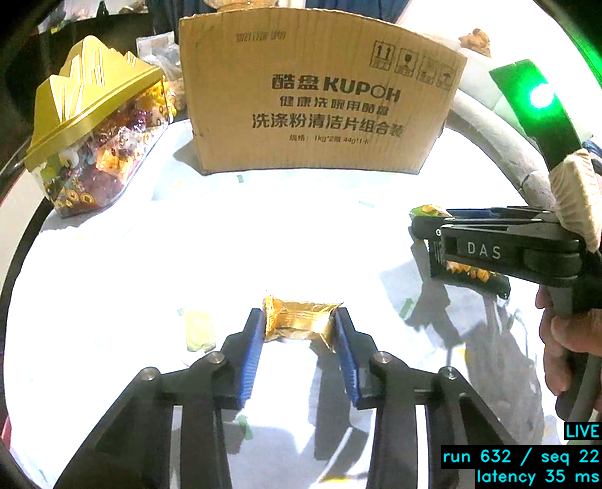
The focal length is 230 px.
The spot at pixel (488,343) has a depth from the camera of 11.9 cm.
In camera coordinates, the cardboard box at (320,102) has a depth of 15.0 cm.
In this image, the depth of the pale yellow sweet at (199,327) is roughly 11.4 cm.
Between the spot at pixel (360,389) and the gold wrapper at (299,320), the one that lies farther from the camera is the gold wrapper at (299,320).
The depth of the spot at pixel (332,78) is 13.3 cm.
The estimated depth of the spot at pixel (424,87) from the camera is 13.3 cm.
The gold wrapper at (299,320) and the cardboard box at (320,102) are 15.7 cm apart.
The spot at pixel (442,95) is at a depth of 13.7 cm.
